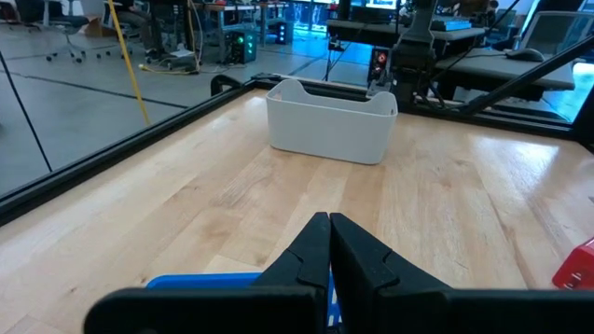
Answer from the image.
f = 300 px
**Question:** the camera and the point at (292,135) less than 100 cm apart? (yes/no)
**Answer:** Yes.

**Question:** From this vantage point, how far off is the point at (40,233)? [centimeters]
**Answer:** 29.4 cm.

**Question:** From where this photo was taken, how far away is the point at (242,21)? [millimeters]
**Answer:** 4431 mm.

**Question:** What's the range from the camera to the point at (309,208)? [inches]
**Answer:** 14.2 in.

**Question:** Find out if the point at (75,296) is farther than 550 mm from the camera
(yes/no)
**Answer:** No.

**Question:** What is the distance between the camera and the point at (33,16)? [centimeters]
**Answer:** 411.3 cm.

